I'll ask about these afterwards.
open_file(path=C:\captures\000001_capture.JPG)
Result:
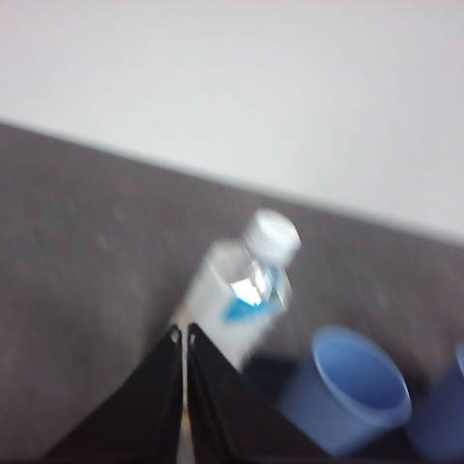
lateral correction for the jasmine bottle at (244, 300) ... Right.
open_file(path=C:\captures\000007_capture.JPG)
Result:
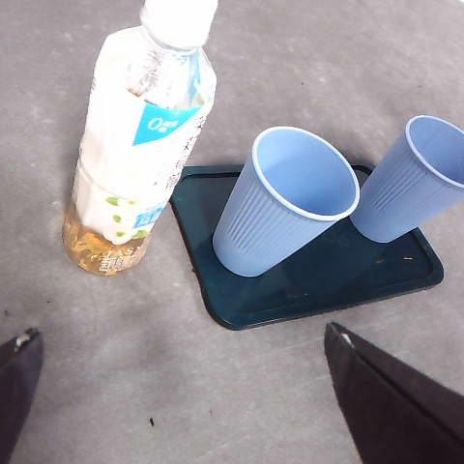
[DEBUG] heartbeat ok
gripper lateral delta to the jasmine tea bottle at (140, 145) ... Left: 2.4 centimeters.
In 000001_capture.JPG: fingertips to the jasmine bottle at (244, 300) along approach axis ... 13.8 centimeters.
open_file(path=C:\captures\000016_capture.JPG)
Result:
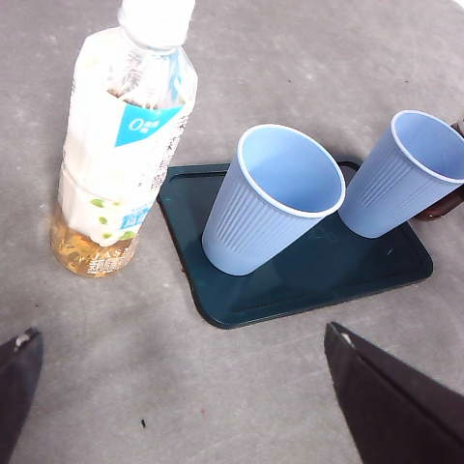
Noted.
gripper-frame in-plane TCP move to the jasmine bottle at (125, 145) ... Left: 3.1 centimeters and up: 3.5 centimeters.
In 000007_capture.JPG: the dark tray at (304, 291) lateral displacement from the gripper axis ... Right: 10.2 centimeters.
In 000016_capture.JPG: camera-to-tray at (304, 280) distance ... 39.0 centimeters.
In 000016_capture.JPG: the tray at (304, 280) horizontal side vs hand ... Right.
